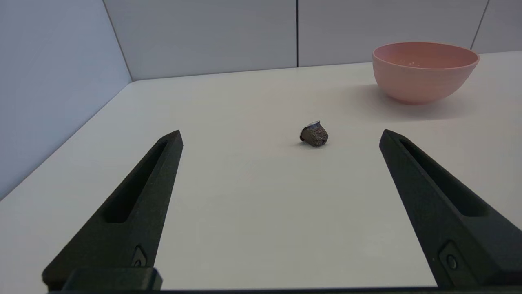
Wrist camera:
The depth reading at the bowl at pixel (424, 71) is 360 millimeters.
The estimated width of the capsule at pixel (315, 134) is 30 millimeters.
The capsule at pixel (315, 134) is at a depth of 345 millimeters.
